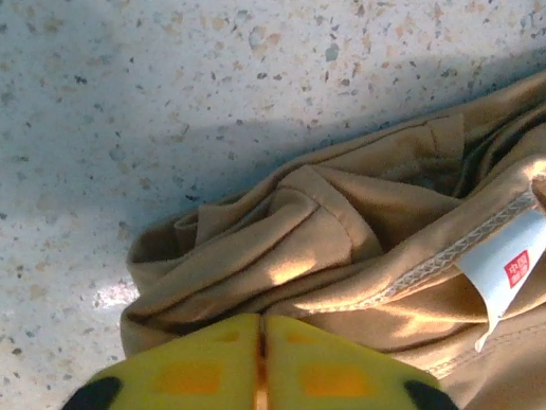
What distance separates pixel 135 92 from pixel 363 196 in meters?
0.067

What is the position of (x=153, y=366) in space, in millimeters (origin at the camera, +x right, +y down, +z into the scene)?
(-20, 26, 68)

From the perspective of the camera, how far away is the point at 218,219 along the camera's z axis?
10.8cm

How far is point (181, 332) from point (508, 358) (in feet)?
0.387

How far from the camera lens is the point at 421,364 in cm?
13.2

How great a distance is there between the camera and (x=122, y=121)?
105 millimetres

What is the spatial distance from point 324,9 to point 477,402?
0.476 feet

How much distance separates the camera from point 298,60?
11.5cm

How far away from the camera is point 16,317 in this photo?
11.3 cm

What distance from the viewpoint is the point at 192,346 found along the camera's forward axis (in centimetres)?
7.4

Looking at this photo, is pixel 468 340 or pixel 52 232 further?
pixel 468 340

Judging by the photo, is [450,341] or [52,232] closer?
[52,232]

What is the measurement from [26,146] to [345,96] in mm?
89

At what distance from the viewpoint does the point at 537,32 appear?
0.141 m

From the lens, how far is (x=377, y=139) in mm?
126

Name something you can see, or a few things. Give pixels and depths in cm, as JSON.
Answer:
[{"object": "white tag", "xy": [505, 271], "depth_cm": 10.4}]

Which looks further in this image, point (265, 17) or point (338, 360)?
point (265, 17)

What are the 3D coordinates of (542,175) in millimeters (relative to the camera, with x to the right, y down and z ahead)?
(76, -8, 118)
